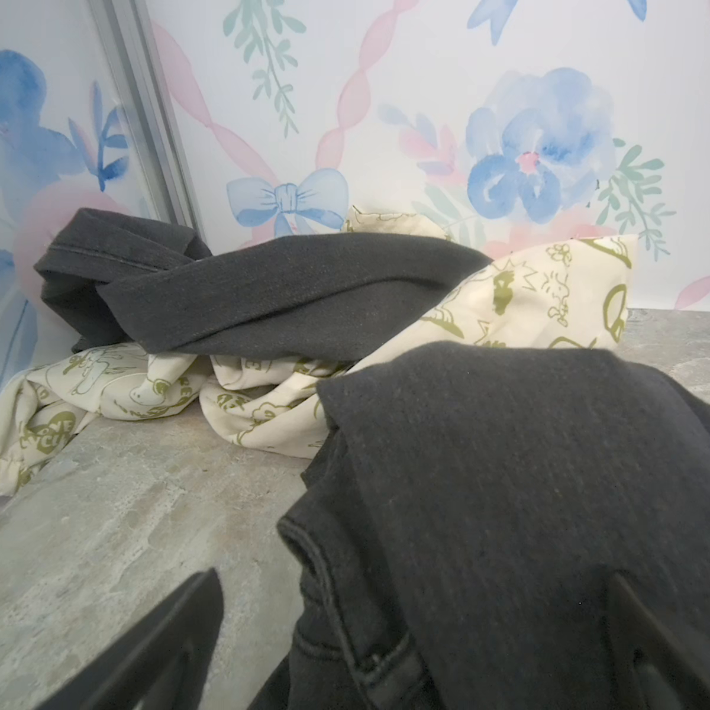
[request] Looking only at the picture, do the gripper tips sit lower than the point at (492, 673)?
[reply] no
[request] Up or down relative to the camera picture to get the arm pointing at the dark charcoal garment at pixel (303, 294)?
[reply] up
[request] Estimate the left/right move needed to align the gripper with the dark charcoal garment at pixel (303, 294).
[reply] left by 5.4 cm
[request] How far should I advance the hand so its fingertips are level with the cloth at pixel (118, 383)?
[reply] 17.5 cm
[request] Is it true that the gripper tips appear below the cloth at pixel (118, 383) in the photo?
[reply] yes
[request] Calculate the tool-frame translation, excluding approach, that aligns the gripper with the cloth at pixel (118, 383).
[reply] left by 19.5 cm and down by 4.4 cm
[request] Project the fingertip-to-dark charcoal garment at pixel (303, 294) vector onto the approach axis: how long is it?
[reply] 13.9 cm
